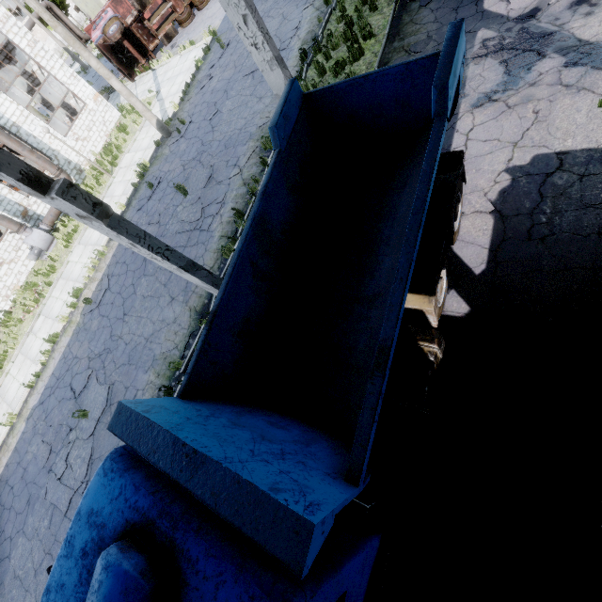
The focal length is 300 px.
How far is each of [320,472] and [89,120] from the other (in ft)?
85.1

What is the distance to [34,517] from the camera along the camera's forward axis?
9.52 meters

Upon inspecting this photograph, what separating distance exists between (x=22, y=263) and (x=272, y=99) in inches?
696

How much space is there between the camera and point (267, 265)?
5215 millimetres

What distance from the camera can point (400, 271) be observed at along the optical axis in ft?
11.0

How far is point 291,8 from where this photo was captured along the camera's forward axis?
1416 centimetres

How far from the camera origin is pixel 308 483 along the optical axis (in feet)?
8.64

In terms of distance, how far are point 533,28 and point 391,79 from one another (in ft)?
18.5

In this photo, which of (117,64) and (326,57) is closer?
(326,57)

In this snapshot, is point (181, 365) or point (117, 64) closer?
point (181, 365)

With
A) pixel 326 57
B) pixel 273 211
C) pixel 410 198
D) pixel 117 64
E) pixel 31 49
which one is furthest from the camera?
pixel 117 64

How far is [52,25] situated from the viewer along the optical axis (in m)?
11.4

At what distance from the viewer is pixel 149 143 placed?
16.6 metres

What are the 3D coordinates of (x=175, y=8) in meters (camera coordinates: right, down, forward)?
(-8.68, -20.18, 20.80)

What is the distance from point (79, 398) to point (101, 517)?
9.71 meters

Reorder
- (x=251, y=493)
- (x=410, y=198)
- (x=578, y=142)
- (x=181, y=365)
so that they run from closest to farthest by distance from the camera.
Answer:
(x=251, y=493) → (x=410, y=198) → (x=578, y=142) → (x=181, y=365)

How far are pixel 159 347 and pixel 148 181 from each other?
8.79 meters

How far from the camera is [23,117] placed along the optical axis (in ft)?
56.7

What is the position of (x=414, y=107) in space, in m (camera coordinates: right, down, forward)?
(1.93, -3.29, 5.12)

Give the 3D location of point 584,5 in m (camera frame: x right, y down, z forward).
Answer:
(6.40, -6.67, 6.79)

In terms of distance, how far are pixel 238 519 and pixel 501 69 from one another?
33.6ft

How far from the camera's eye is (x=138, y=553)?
8.59 ft

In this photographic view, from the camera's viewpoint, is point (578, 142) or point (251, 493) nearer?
point (251, 493)
